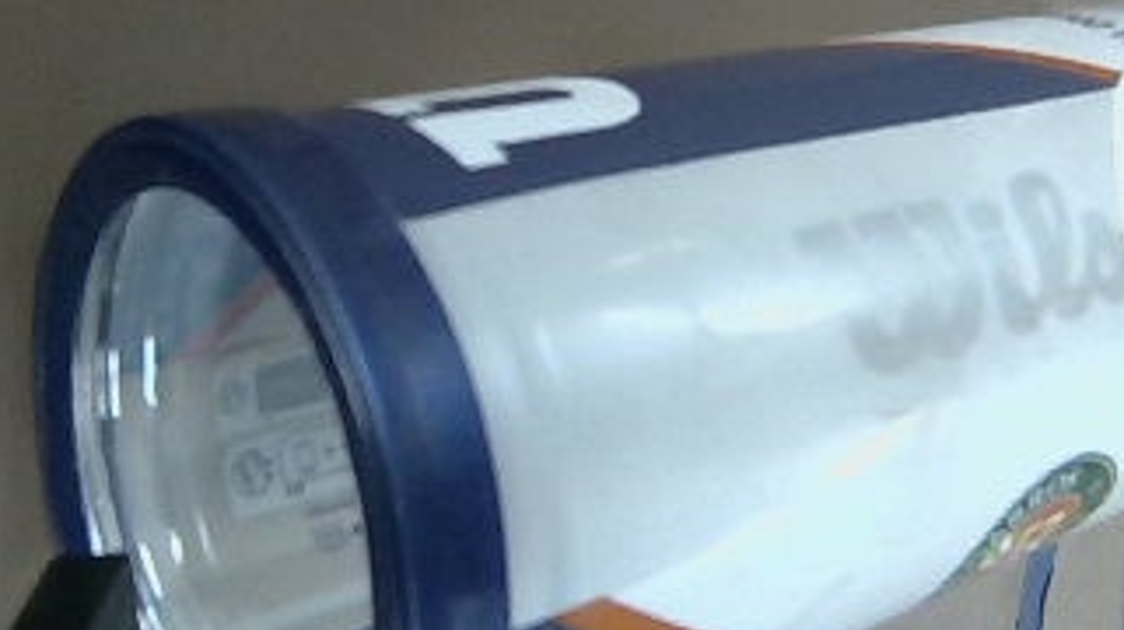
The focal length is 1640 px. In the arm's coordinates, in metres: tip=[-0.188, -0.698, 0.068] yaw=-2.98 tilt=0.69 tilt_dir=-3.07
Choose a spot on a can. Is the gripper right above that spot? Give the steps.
Can: pixel (835, 372)
Spot straight below the gripper: (630, 587)
Gap right in the image ≈ 0.023 m
Gap up in the image ≈ 0.018 m
Image right, in the arm's axes = (cos(yaw), sin(yaw)) = (cos(-2.98), sin(-2.98)) = (-0.987, -0.161)
Image up, in the arm's axes = (-sin(yaw), cos(yaw)) = (0.161, -0.987)
Move = gap right * image right + gap up * image up = 0.023 * (-0.987, -0.161) + 0.018 * (0.161, -0.987) = (-0.020, -0.021) m
Goal = tip + move = (-0.188, -0.698) + (-0.020, -0.021) = (-0.208, -0.719) m
Distance to move = sqrt((-0.020)^2 + (-0.021)^2) = 0.029 m
Lined up (within 0.02 m)? 0.029 >= 0.02, so no
